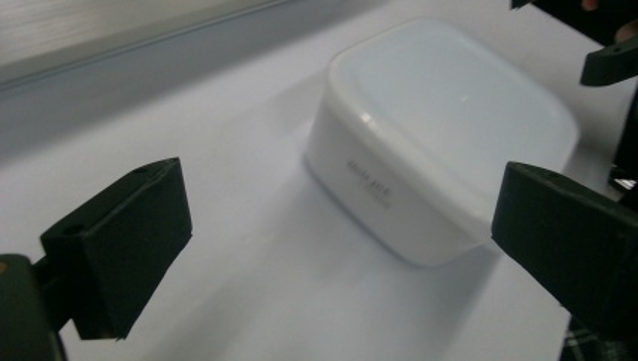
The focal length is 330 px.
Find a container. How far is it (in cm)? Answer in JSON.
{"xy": [443, 134], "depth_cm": 14.4}
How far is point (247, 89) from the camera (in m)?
0.218
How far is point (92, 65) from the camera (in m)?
0.193
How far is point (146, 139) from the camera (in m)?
0.176
